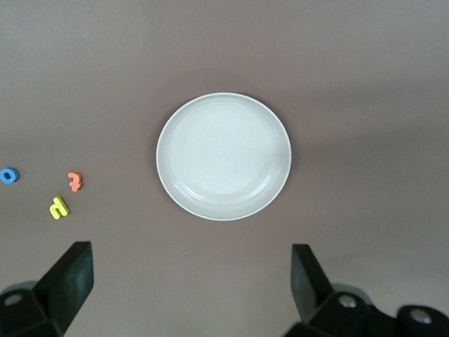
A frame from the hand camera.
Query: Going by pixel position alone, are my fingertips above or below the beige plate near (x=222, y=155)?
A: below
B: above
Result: A
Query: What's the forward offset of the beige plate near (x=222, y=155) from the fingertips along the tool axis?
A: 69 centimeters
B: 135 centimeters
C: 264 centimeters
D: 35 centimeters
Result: D
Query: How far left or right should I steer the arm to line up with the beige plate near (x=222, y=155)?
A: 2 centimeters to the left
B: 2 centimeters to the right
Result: B
